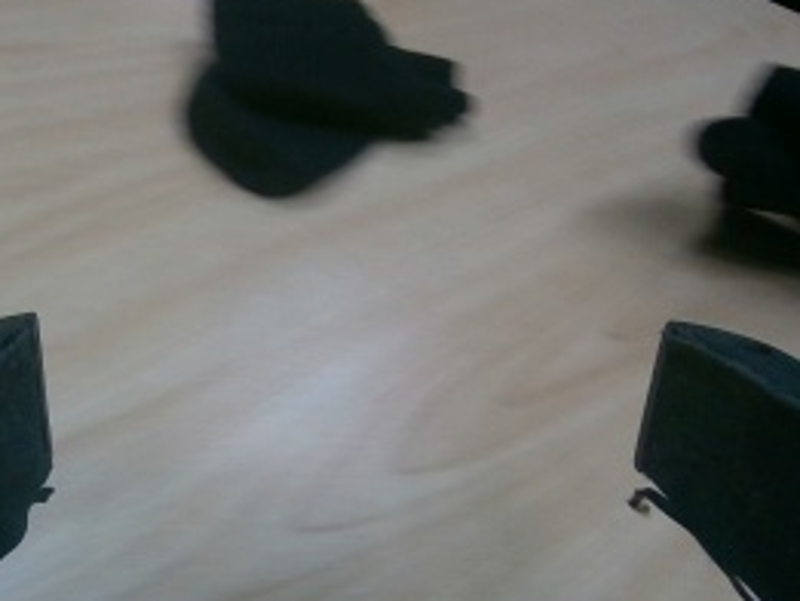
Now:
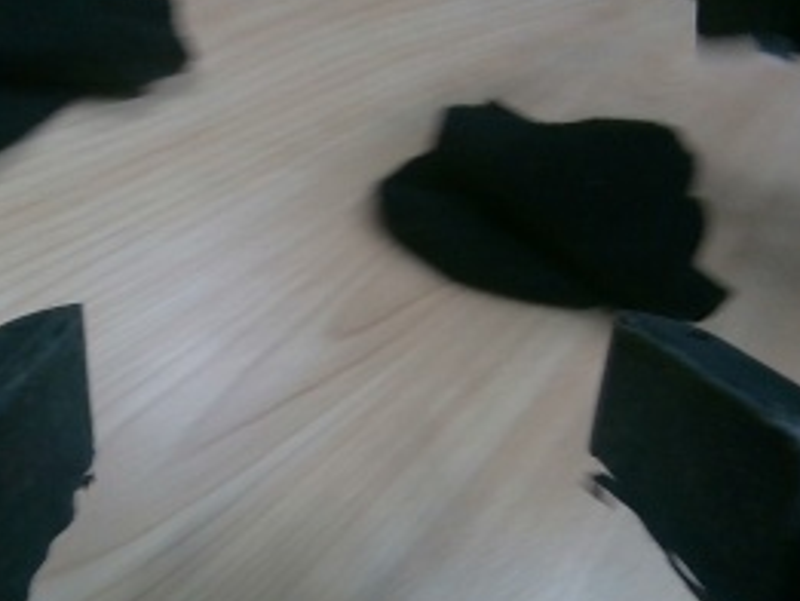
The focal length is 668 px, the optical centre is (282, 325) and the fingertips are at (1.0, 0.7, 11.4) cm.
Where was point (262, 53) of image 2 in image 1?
[523, 112]
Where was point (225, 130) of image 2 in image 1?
[501, 171]
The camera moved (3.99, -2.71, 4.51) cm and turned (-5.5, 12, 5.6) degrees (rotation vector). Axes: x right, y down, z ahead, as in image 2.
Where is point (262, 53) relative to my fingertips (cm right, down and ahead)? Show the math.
In image 1: (523, 112)
Lens distortion: small
Without the rotation = (523, 112) rotated by (5.5, -12, -5.6) degrees = (356, 35)
Shift in x = 356 - 262 = 94 px
Pixels from centre = 356 - 282 = 74 px
Depth = (focal length * move right - pixels from centre * move ahead) / shift = (668 * 3.99 - 74 * 4.51) / 94 = (2665.32 - 333.74) / 94 = 2331.58 / 94 = 24.8 cm
Right of the camera = (x - centre x) * depth / focal length = (262 - 282) * 24.8 / 668 = -0.7 cm
Down from the camera = (y - centre y) * depth / focal length = (53 - 325) * 24.8 / 668 = -10.1 cm
Offset = (right, down, depth) - fingertips = (-0.7, -10.1, 24.8) - (1.0, 0.7, 11.4) = (-1.7, -10.8, 13.4) cm
Would closing now pinch that exact spot? no
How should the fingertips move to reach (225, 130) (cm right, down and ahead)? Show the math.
In image 1: (501, 171)
Lens distortion: small
Without the rotation = (501, 171) rotated by (5.5, -12, -5.6) degrees = (339, 96)
Shift in x = 339 - 225 = 114 px
Pixels from centre = 339 - 282 = 57 px
Depth = (focal length * move right - pixels from centre * move ahead) / shift = (668 * 3.99 - 57 * 4.51) / 114 = (2665.32 - 257.07) / 114 = 2408.25 / 114 = 21.1 cm
Right of the camera = (x - centre x) * depth / focal length = (225 - 282) * 21.1 / 668 = -1.8 cm
Down from the camera = (y - centre y) * depth / focal length = (130 - 325) * 21.1 / 668 = -6.2 cm
Offset = (right, down, depth) - fingertips = (-1.8, -6.2, 21.1) - (1.0, 0.7, 11.4) = (-2.8, -6.9, 9.7) cm
Would closing now pinch that exact spot? no
